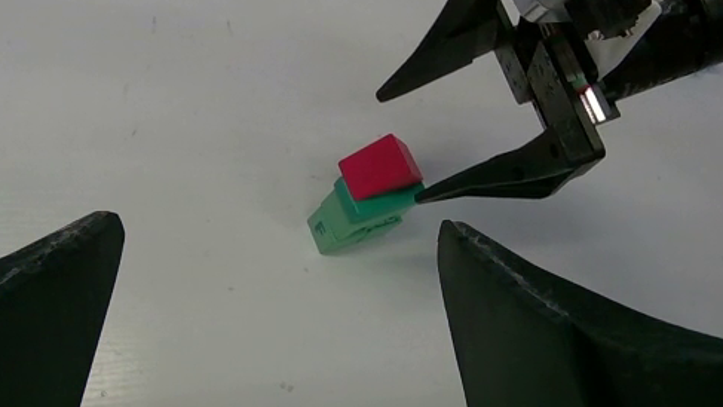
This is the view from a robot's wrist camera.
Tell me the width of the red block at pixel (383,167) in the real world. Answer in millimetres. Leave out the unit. 33
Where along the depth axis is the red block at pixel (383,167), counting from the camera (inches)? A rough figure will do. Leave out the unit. 15
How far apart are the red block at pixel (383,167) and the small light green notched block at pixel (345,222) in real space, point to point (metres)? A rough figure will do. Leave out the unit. 0.05
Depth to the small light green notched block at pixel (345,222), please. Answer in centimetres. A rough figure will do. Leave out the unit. 40
